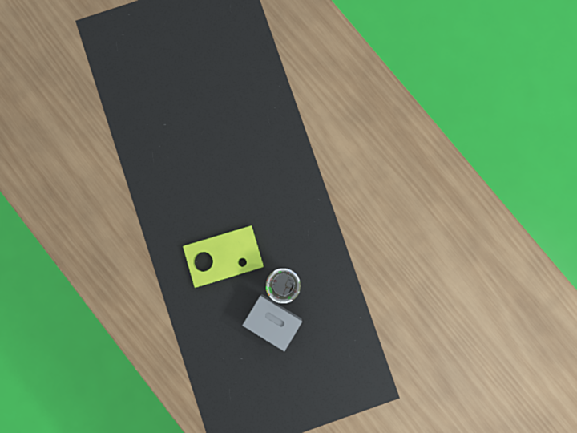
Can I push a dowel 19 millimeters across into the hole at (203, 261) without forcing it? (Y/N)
Y
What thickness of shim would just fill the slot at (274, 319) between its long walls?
Roughly 9 millimeters
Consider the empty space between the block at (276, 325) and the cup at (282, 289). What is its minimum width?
Roughly 7 millimeters
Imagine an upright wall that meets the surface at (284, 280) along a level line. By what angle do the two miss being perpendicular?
Roughly 1 deg
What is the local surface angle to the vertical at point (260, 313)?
Roughly 90 deg
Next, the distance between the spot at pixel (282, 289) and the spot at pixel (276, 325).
Roughly 61 millimeters
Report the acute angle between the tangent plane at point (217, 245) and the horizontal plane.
Roughly 0 deg
